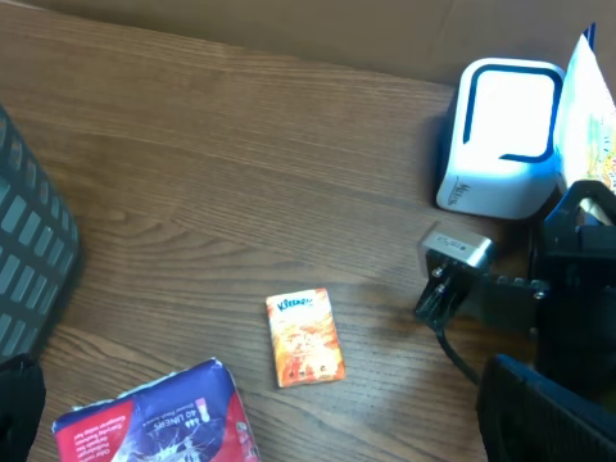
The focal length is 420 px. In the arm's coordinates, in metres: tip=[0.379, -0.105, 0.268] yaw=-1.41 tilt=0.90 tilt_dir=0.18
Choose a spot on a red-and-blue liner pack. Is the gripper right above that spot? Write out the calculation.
Red-and-blue liner pack: at (176, 422)
Spot straight below the gripper: (258, 417)
Error right in the image: about -0.058 m
Error up in the image: about -0.006 m
Image right, in the arm's axes = (cos(yaw), sin(yaw)) = (cos(-1.41), sin(-1.41)) = (0.160, -0.987)
Image up, in the arm's axes = (-sin(yaw), cos(yaw)) = (0.987, 0.160)
Move = error right * image right + error up * image up = -0.058 * (0.160, -0.987) + (-0.006) * (0.987, 0.160) = (-0.015, 0.056) m
New position = tip + move = (0.379, -0.105) + (-0.015, 0.056) = (0.364, -0.049) m
Distance to move = sqrt((-0.015)^2 + 0.056^2) = 0.058 m
Lined up (within 0.02 m)? 0.058 >= 0.02, so no
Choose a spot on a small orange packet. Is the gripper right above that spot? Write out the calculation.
Small orange packet: at (300, 321)
Spot straight below the gripper: (258, 417)
Error right in the image: about 0.034 m
Error up in the image: about 0.071 m
Image right, in the arm's axes = (cos(yaw), sin(yaw)) = (cos(-1.41), sin(-1.41)) = (0.160, -0.987)
Image up, in the arm's axes = (-sin(yaw), cos(yaw)) = (0.987, 0.160)
Move = error right * image right + error up * image up = 0.034 * (0.160, -0.987) + 0.071 * (0.987, 0.160) = (0.076, -0.022) m
New position = tip + move = (0.379, -0.105) + (0.076, -0.022) = (0.455, -0.127) m
Distance to move = sqrt(0.076^2 + (-0.022)^2) = 0.079 m
Lined up (within 0.02 m)? 0.079 >= 0.02, so no
